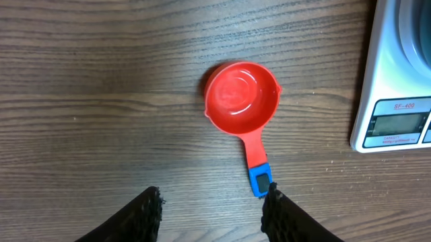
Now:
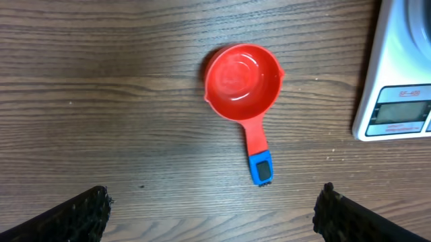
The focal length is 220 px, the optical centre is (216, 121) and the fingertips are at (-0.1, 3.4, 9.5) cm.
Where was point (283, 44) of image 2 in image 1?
[281, 60]
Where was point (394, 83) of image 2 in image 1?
[388, 96]
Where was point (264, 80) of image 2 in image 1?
[263, 95]
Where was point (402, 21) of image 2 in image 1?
[393, 37]
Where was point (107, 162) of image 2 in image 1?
[109, 175]
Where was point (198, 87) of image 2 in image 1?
[198, 102]
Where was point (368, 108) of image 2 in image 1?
[364, 120]
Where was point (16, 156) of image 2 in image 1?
[20, 171]
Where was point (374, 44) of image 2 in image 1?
[368, 59]
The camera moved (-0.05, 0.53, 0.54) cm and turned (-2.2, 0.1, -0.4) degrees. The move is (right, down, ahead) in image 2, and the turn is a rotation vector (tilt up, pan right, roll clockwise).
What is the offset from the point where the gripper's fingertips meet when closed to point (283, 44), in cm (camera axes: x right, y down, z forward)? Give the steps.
Same point in image 1: (281, 60)
Lens distortion: small
Corrected for the turn = (281, 60) rotated by (2.2, -0.1, 0.4) degrees = (282, 51)
Shift in y = 51 - 44 = 7 px, too small to triangulate
Depth by eye ≈ 20.1 cm
Right of the camera = (x - centre x) * depth / focal length = (283 - 216) * 20.1 / 220 = 6.1 cm
Down from the camera = (y - centre y) * depth / focal length = (44 - 121) * 20.1 / 220 = -7.0 cm
Offset = (right, down, depth) - fingertips = (6.1, -7.0, 20.1) - (-0.1, 3.4, 9.5) = (6.2, -10.4, 10.6) cm
If I closed now, would that point be between the fingertips? no
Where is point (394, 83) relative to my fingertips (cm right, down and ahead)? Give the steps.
Same point in image 1: (388, 96)
Lens distortion: small
Corrected for the turn = (388, 96) rotated by (2.2, -0.1, 0.4) degrees = (388, 89)
Shift in x = 388 - 394 = -6 px, too small to triangulate
Depth by eye ≈ 20.4 cm
Right of the camera ≈ 16.8 cm
Down from the camera ≈ -3.6 cm
Offset = (right, down, depth) - fingertips = (16.8, -3.6, 20.4) - (-0.1, 3.4, 9.5) = (16.9, -7.0, 10.9) cm
If I closed now, would that point be between the fingertips? no
